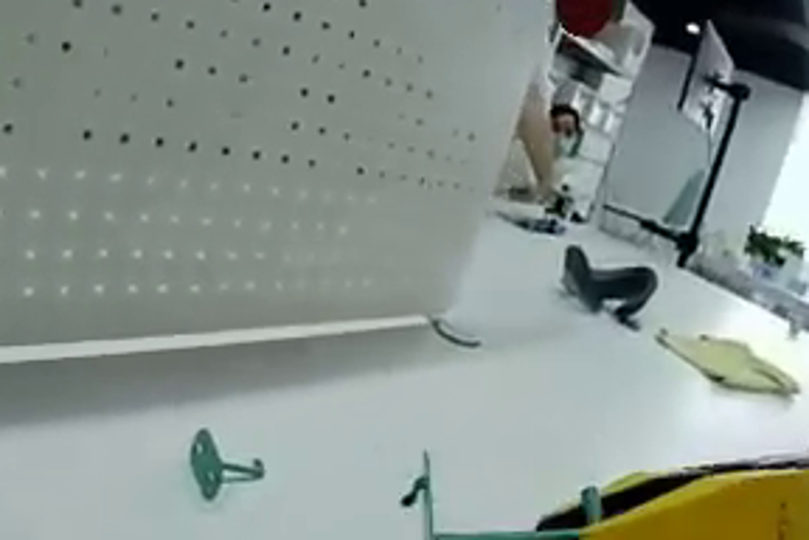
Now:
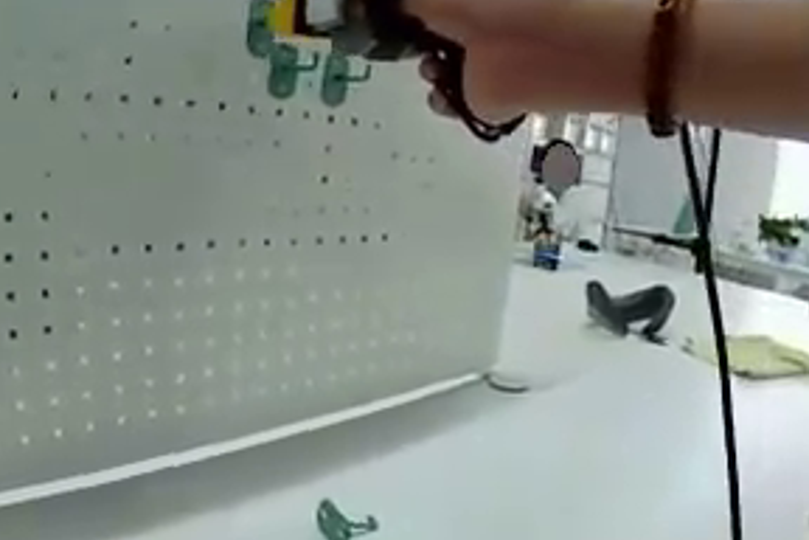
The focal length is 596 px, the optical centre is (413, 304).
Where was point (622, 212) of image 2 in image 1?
[613, 191]
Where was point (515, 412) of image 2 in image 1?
[460, 367]
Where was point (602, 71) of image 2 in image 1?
moved
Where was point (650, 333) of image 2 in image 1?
[623, 314]
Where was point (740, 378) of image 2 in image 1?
[712, 382]
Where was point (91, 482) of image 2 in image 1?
out of view
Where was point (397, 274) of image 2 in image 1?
[365, 187]
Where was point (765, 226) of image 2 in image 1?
[754, 239]
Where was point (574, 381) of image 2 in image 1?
[531, 347]
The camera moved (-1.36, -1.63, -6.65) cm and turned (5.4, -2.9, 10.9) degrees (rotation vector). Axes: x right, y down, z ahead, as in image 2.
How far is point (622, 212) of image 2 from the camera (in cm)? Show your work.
Same point in image 1: (613, 191)
Lens distortion: too large to triangulate
Estimated depth ≈ 519.7 cm
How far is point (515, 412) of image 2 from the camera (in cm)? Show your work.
Same point in image 1: (460, 367)
Lens distortion: small
With the camera's turn undone = (460, 367) rotated by (-5.4, 2.9, -10.9) degrees = (508, 412)
Parallax in x = 508 − 515 = -7 px, too small to triangulate
Estimated depth ≈ 64.2 cm
